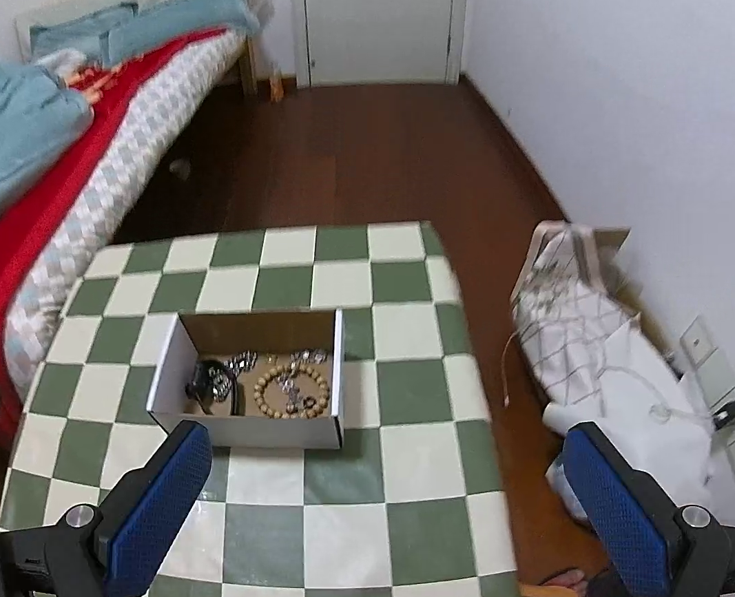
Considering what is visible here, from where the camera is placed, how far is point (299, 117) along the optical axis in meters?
1.922

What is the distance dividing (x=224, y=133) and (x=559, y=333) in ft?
5.663

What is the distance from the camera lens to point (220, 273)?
0.563 meters

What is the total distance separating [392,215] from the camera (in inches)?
53.88

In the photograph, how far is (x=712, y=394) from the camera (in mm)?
607

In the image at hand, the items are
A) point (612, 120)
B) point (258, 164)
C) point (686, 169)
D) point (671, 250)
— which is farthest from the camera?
point (258, 164)

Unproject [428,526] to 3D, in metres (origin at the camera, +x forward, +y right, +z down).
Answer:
(0.341, 0.053, 0.205)

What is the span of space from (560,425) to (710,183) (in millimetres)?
556

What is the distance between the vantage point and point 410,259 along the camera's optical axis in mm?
575

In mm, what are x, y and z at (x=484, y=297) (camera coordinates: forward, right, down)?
(1127, 318, -2)

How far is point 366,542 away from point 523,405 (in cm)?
67.2

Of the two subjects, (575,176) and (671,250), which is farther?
(575,176)

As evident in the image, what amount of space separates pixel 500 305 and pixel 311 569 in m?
0.919

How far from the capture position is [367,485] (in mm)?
371

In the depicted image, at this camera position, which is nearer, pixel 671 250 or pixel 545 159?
pixel 671 250

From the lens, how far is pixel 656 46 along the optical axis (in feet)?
2.167

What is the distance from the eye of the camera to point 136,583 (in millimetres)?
62

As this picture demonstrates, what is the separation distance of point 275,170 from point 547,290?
1.154m

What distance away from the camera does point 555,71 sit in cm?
116.1

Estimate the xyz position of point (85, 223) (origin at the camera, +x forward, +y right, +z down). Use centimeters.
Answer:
(66.3, -53.2, -14.1)

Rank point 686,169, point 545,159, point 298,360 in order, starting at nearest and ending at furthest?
point 298,360
point 686,169
point 545,159

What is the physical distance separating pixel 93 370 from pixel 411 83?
2302mm

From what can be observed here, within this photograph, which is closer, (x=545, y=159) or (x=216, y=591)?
(x=216, y=591)
